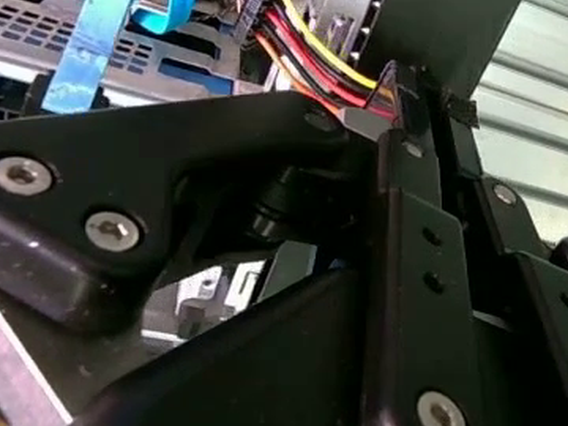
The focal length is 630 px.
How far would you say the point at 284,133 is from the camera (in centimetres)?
10.5

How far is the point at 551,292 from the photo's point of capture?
0.09m

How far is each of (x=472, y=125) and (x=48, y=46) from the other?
140 mm

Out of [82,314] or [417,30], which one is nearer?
[82,314]

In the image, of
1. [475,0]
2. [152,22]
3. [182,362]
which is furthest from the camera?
[152,22]

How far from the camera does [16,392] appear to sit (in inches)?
2.81

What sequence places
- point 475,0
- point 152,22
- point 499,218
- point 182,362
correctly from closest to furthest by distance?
point 182,362 → point 499,218 → point 475,0 → point 152,22

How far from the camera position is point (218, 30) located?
26.8cm

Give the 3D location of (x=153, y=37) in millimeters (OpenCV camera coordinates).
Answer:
(-49, -68, 242)

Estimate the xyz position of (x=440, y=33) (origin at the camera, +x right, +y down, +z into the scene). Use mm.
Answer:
(42, -48, 159)

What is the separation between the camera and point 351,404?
71 millimetres

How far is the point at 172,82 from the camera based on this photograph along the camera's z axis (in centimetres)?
21.6

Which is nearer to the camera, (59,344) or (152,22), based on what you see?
(59,344)

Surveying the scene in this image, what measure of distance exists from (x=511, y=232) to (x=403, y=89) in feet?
0.15

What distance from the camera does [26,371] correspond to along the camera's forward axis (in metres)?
0.07

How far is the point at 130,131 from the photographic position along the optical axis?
88 millimetres

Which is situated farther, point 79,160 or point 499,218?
point 499,218

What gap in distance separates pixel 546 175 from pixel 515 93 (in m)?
0.07

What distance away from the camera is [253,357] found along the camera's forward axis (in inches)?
2.81

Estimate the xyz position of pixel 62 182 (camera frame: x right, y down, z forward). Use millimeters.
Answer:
(-25, -4, 76)

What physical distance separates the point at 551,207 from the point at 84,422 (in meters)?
0.42

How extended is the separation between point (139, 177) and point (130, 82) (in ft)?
0.44

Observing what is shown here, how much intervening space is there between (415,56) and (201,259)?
0.298 ft
